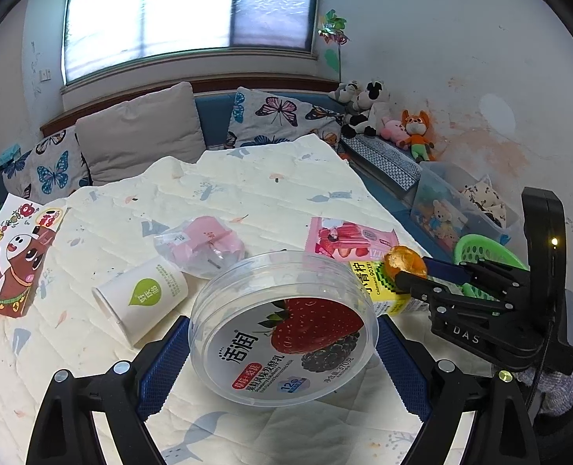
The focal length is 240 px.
Point (x=404, y=424) is how far from the camera? I need it in centimetres. Answer: Estimated at 14.8 centimeters.
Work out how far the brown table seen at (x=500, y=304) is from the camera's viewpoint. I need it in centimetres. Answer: I can't see the brown table here.
Can the camera see the quilted table right now? Answer: yes
